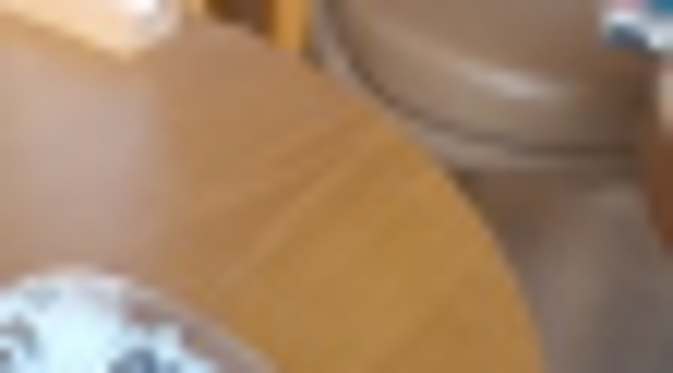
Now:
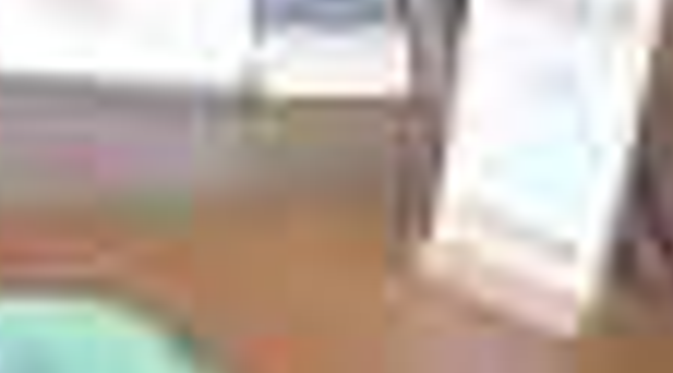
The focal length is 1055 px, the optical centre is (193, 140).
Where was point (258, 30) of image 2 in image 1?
out of view
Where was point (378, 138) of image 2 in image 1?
out of view
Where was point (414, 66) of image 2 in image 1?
out of view
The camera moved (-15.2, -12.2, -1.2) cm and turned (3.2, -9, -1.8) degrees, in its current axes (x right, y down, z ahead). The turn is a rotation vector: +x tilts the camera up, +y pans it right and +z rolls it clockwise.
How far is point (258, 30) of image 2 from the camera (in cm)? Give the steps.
Same point in image 1: out of view, so can't triangulate
Depth by eye ≈ 105.5 cm
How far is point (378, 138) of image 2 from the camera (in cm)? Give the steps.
Same point in image 1: out of view, so can't triangulate
Depth by eye ≈ 97.1 cm
